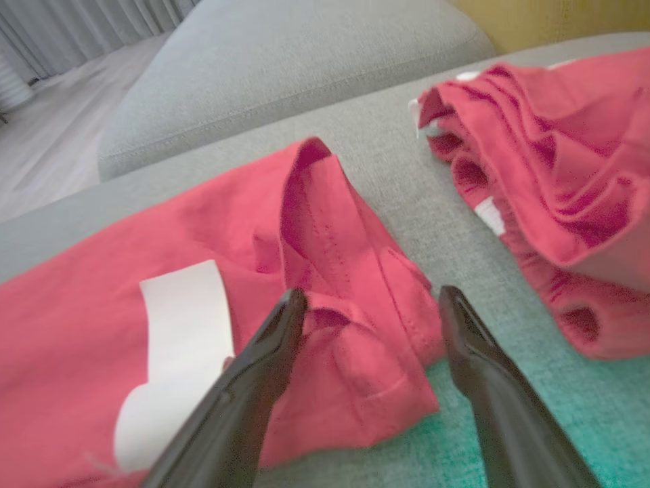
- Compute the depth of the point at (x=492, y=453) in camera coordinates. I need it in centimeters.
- 6 cm
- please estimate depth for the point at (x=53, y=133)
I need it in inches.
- 74 in
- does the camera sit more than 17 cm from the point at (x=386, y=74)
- Yes
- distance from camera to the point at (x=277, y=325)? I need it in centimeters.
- 9 cm
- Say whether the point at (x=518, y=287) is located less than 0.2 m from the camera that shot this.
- Yes
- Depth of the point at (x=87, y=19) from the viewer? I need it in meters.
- 2.96 m
